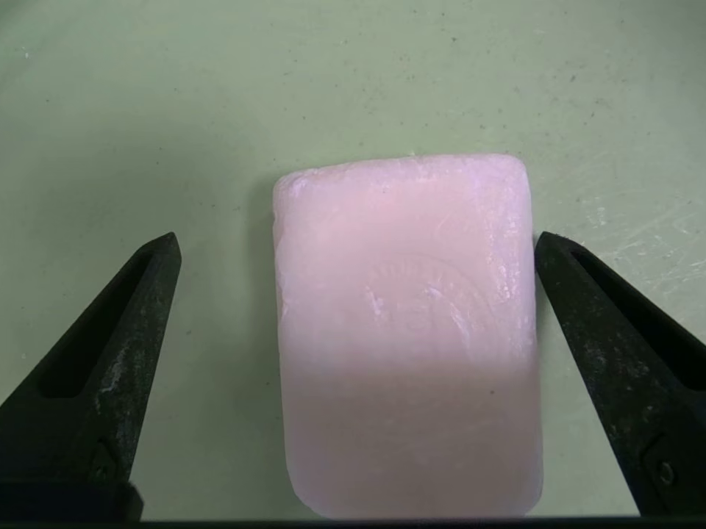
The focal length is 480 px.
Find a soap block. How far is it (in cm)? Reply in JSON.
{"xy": [404, 232], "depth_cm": 10.3}
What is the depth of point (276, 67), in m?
0.135
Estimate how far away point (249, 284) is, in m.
0.138
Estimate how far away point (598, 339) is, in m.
0.092
